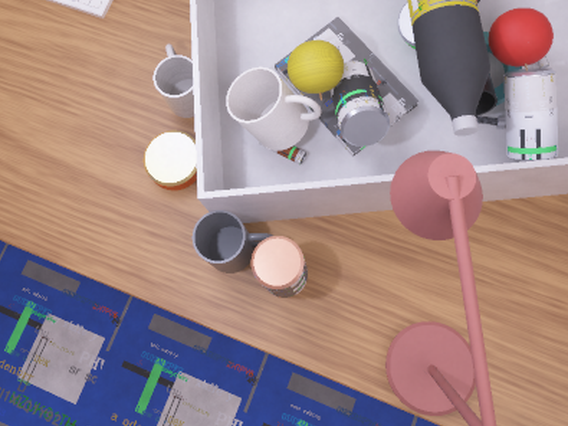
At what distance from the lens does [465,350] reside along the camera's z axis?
918mm

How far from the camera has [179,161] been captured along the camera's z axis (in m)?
0.98

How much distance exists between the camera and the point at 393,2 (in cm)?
104.3

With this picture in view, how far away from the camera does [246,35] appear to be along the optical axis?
105.0cm

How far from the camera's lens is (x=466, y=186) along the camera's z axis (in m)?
0.58

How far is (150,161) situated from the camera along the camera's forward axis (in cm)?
98.5

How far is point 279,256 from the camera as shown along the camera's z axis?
0.85 m

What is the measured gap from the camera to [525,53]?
0.88 meters
